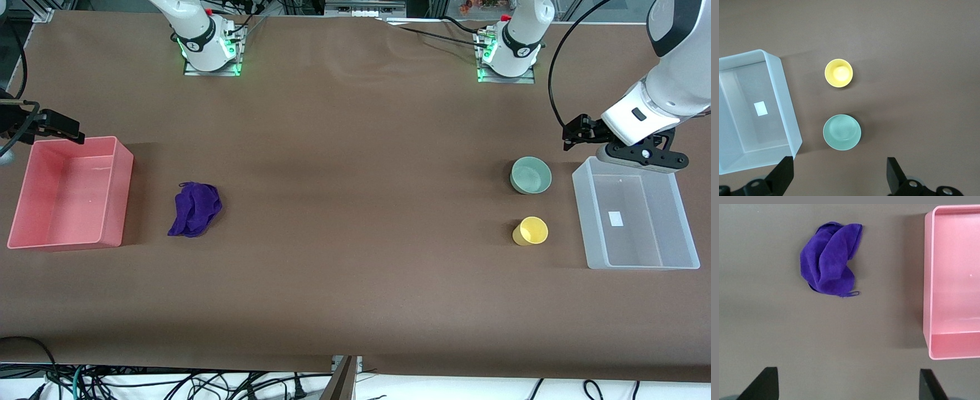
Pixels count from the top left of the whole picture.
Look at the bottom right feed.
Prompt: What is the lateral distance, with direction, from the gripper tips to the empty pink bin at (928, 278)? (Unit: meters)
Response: right: 0.144 meters

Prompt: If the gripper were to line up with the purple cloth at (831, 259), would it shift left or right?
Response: left

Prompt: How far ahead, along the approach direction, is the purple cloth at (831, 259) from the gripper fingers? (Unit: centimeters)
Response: 34.3 centimeters

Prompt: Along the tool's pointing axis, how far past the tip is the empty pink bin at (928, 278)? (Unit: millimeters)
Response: 354 millimeters

